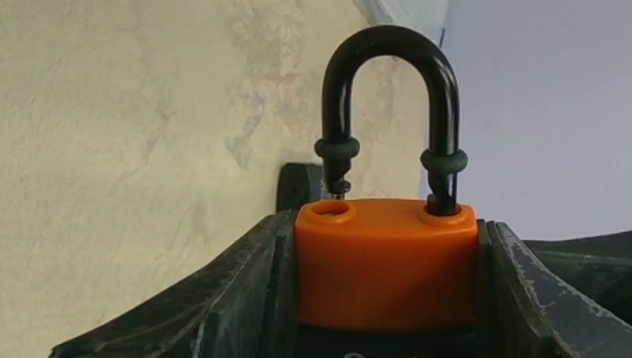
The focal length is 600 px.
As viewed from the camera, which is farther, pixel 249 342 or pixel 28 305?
pixel 28 305

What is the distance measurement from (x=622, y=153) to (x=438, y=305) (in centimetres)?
62.9

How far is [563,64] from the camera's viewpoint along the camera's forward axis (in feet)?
2.343

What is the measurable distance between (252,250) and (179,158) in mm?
286

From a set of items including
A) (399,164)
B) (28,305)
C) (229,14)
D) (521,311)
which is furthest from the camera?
(399,164)

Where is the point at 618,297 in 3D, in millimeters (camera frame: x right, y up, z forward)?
(96, -38, 179)

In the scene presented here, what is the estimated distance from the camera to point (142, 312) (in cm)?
9.3

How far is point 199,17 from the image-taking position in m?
0.393

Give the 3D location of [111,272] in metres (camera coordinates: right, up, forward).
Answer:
(-0.110, -0.051, 0.360)

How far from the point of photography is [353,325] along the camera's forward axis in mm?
136

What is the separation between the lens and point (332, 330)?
0.138 metres

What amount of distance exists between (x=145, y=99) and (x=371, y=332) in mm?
267

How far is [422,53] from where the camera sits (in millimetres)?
122

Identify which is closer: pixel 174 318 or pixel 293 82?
pixel 174 318

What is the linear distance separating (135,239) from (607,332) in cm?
32.8

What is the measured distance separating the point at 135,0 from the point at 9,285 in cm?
16.0

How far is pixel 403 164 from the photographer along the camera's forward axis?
0.696 metres

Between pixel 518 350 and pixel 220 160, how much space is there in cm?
35.5

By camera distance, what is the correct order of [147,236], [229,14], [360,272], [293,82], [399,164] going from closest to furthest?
[360,272]
[147,236]
[229,14]
[293,82]
[399,164]

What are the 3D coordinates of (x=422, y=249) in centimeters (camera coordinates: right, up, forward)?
(2.3, -1.5, 12.7)

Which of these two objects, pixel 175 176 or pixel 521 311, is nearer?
pixel 521 311

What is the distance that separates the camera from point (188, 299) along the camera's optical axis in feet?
0.319

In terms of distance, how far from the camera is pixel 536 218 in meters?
0.699
